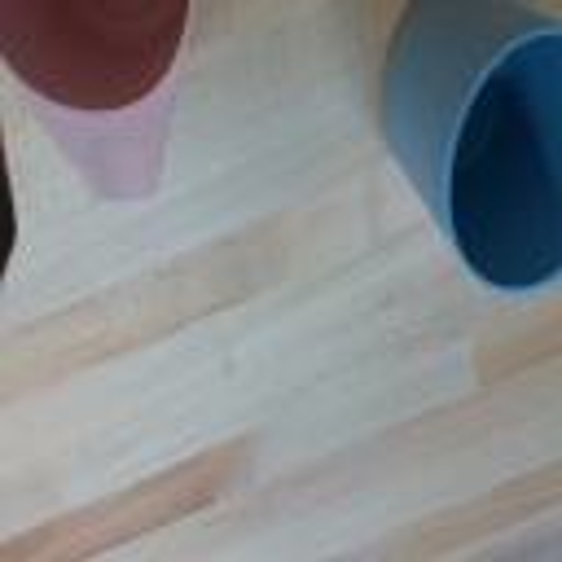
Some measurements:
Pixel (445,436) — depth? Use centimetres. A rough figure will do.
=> 40
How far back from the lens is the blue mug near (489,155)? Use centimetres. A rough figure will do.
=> 32
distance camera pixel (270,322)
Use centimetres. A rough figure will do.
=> 35
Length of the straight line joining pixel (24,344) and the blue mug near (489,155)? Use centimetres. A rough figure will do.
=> 29
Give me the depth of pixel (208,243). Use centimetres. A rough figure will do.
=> 33
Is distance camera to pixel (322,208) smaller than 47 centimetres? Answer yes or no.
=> yes
